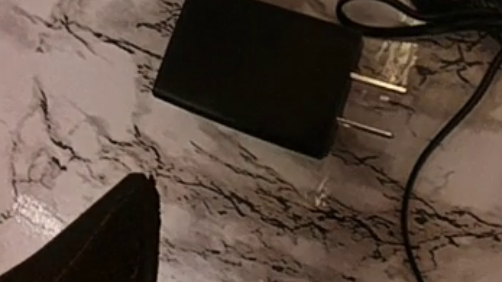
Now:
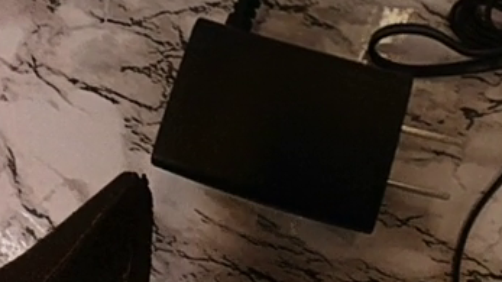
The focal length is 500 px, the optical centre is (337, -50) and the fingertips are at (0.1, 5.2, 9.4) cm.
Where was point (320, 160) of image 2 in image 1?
[283, 96]
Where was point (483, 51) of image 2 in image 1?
[432, 16]
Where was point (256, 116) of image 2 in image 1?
[235, 59]
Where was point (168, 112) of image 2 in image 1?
[166, 56]
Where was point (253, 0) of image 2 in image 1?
out of view
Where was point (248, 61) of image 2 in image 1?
[231, 17]
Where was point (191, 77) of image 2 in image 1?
[185, 29]
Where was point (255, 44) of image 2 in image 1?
[239, 3]
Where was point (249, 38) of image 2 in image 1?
out of view
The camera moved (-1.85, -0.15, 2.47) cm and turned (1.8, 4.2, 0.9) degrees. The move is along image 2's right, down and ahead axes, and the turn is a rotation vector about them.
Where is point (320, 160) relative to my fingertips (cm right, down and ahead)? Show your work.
In image 1: (283, 96)
Lens distortion: significant, but it mostly cancels in the depth
Without the rotation = (283, 96) rotated by (-1.8, -4.2, -0.9) degrees = (247, 116)
Disparity in x = 247 − 320 = -73 px
Pixels from centre = 247 − 337 = -90 px
Depth = (focal length × move right − pixels from centre × move ahead) / disparity = (500 × (-1.85) − (-90) × 2.47) / (-73) = (-925 − (-222.3)) / (-73) = -702.7 / (-73) = 9.6 cm
Right of the camera ≈ -0.3 cm
Down from the camera ≈ 4.3 cm
From the fingertips = (right, down, depth) − fingertips = (-0.3, 4.3, 9.6) − (0.1, 5.2, 9.4) = (-0.4, -0.9, 0.2) cm
Between the fingers? maybe
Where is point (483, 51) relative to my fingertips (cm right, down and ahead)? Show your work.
In image 1: (432, 16)
Lens distortion: small
Without the rotation = (432, 16) rotated by (-1.8, -4.2, -0.9) degrees = (396, 30)
Disparity in x = 396 − 483 = -87 px
Pixels from centre = 396 − 337 = 59 px
Depth = (focal length × move right − pixels from centre × move ahead) / disparity = (500 × (-1.85) − 59 × 2.47) / (-87) = (-925 − 145.73) / (-87) = -1070.73 / (-87) = 12.3 cm
Right of the camera ≈ 3.8 cm
Down from the camera ≈ 2.6 cm
From the fingertips = (right, down, depth) − fingertips = (3.8, 2.6, 12.3) − (0.1, 5.2, 9.4) = (3.7, -2.6, 2.9) cm
Between the fingers? no
